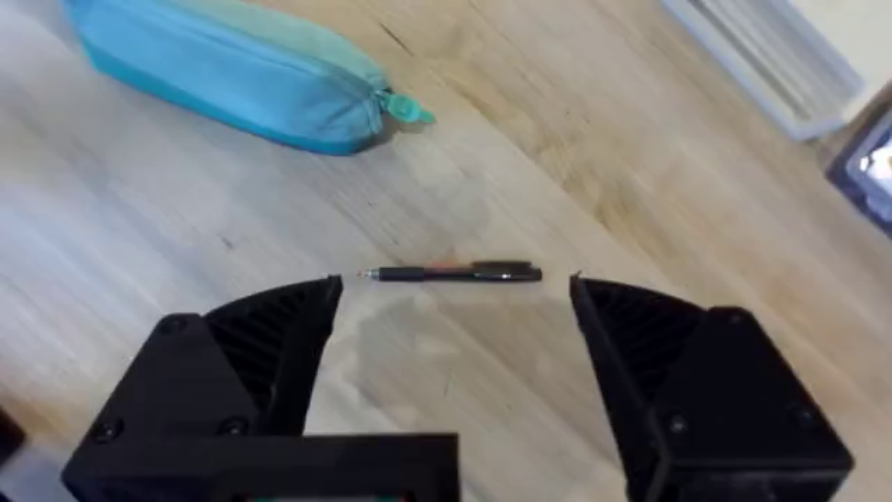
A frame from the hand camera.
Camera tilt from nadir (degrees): 5 degrees
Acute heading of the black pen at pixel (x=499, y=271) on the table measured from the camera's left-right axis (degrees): 0 degrees
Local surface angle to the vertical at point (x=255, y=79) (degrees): 25 degrees
